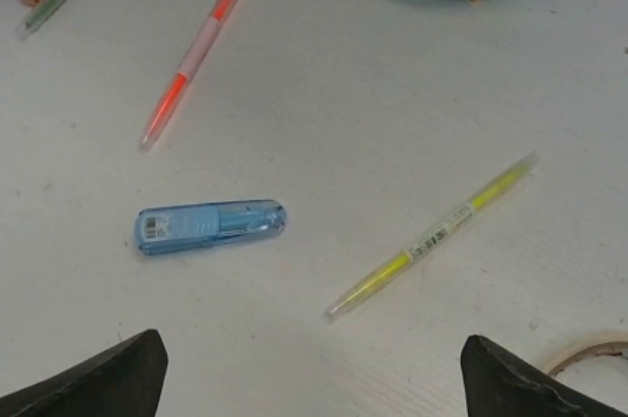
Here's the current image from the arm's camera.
### left or right to line up w/ the yellow pen at <508, 179>?
Right

### Tell me whether the orange pen at <209, 32> is left or right of the end effector.
Left

### Going 14 cm along the direction the fingers point: short of the orange pen at <209, 32> still? Yes or no?
Yes

